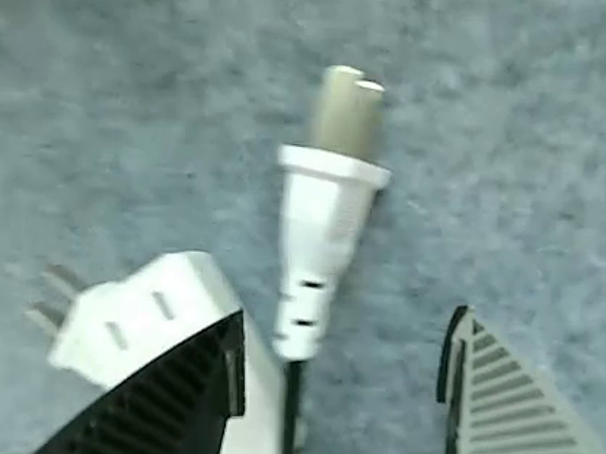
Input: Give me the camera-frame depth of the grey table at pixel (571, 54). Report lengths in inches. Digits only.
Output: 4.1
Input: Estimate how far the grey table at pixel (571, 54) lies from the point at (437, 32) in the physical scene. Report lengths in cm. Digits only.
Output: 2.2
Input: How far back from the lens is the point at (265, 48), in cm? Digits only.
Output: 12.8
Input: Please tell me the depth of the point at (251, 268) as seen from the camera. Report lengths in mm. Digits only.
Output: 136
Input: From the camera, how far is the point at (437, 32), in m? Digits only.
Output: 0.113
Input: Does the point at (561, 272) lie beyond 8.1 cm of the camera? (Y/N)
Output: Y
